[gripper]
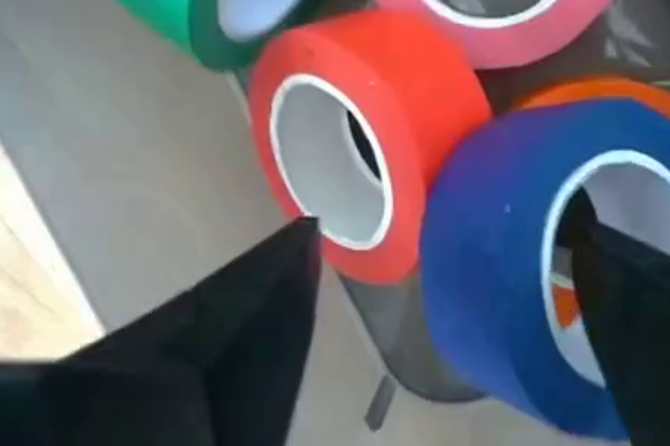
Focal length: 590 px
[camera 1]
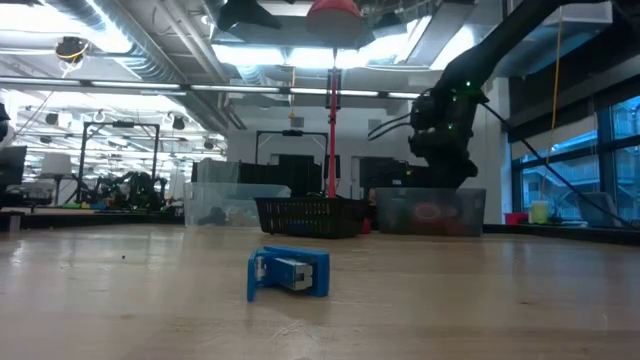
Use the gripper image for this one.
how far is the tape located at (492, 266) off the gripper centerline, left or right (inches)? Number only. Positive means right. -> 0.2
